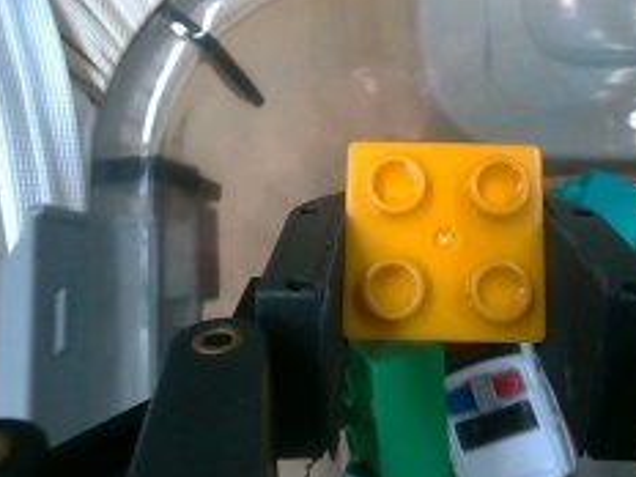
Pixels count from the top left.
Say whether the yellow four-stud brick seen at <445, 242> is located less than 0.2 metres from the camera that shot this. Reply YES or NO.
YES
What's the distance to the toy police car seen at <508, 426> from the camera position? Give it in m. Leave out the unit.
0.152
Compare the spot at pixel <245, 472> with the spot at pixel <302, 415>: which one is closer to the camera?
spot at pixel <245, 472>
Does the spot at pixel <75, 165> fall at a range of less than 0.1 metres from the camera? Reply YES or NO.
NO
nearer the camera? the spot at pixel <237, 204> or the spot at pixel <376, 396>
spot at pixel <237, 204>
